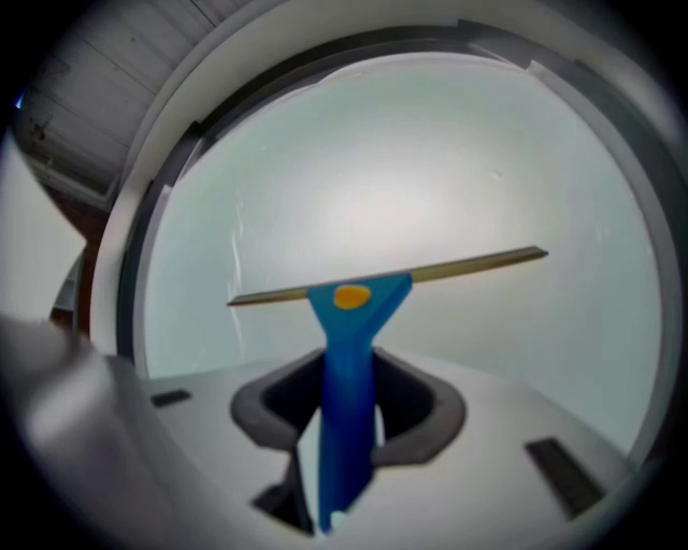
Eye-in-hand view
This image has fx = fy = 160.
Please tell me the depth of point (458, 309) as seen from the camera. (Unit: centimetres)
~11.9 cm.

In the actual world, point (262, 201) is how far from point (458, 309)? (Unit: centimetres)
~28.1 cm.

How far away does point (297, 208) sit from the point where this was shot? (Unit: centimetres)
~19.3 cm.

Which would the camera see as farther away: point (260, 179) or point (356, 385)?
Point (260, 179).

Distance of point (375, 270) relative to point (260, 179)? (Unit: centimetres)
~25.1 cm.

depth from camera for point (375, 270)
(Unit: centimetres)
~14.7 cm.

